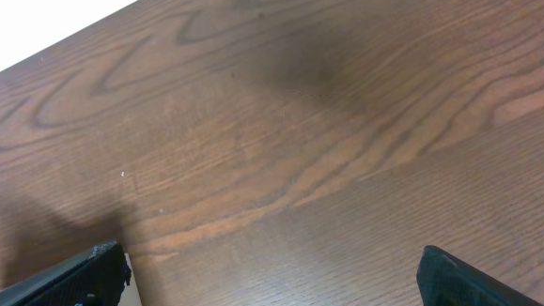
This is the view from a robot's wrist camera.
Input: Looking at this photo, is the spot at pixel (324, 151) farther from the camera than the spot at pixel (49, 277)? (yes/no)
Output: Yes.
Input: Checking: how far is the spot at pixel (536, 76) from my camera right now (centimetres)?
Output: 31.1
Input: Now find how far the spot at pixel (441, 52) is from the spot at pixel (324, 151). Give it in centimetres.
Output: 16.7
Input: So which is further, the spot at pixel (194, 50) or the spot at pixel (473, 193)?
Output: spot at pixel (194, 50)
